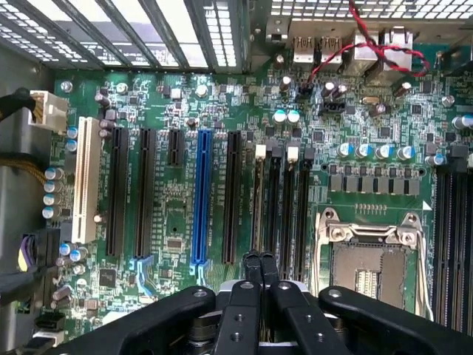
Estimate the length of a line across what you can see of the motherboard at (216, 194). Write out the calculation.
Real span ≈ 27.5 cm
Opposite edges: (45, 202), (447, 184)
Apparent span = √((447 - 45)² + (202 - 184)²) = 402 px
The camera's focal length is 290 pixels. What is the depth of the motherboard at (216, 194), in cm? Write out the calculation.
Depth = focal length × real span / apparent span = 290 × 27.5 / 402 = 19.8 cm
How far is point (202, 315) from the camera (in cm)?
9.8
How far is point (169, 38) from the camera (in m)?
0.162
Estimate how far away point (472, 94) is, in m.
0.198
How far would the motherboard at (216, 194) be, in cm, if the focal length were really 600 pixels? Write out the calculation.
Depth = focal length × real span / apparent span = 600 × 27.5 / 402 = 41.0 cm
